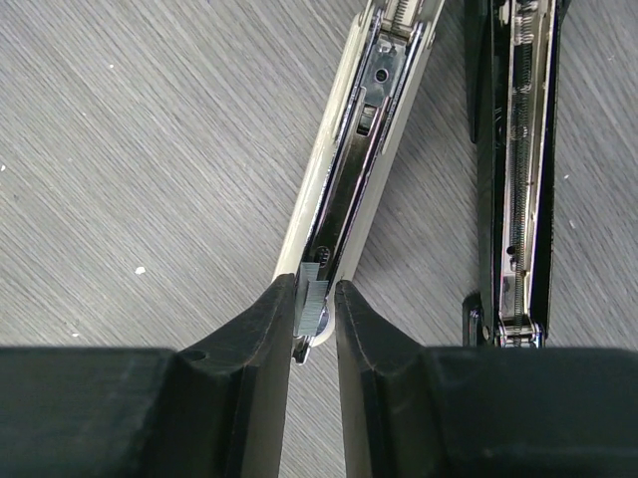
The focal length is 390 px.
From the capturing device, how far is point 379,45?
127mm

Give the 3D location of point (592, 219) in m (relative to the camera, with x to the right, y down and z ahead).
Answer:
(0.118, -0.008, 0.168)

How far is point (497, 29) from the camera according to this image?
0.411 feet

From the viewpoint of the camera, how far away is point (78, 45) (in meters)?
0.165

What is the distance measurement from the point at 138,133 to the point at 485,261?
16.2cm

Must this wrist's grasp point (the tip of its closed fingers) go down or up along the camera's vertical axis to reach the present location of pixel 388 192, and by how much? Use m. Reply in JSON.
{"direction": "up", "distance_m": 0.038}

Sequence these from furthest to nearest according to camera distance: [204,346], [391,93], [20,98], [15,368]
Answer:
[20,98] > [391,93] > [204,346] > [15,368]

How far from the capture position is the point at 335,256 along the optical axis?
0.468 feet

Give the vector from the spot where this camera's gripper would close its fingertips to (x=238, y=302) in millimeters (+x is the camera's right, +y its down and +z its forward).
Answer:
(-39, 15, 50)

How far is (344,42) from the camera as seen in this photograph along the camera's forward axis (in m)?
0.154

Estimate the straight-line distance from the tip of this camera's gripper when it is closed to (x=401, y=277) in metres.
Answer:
0.055

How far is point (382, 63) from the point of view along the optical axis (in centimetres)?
12.8

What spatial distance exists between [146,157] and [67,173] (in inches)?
1.66

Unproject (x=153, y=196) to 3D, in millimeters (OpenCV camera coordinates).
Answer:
(-80, -20, 185)

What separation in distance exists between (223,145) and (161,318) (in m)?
0.100

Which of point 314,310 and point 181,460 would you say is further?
point 314,310

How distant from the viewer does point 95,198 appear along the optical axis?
0.617ft

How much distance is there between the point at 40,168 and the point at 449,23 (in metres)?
0.194

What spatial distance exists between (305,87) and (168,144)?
0.067 metres

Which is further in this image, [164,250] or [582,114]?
[164,250]

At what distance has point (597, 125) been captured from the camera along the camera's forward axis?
0.155m

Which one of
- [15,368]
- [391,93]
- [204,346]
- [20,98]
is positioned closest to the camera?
[15,368]

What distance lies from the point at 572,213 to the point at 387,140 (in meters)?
0.094

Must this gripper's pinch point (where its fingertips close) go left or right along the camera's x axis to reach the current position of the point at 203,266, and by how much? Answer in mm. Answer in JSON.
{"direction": "left", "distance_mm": 55}

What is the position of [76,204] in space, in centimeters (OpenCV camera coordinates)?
(-12.0, -1.7, 19.0)

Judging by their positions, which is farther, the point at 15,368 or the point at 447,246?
the point at 447,246

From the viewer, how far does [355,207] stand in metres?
0.139
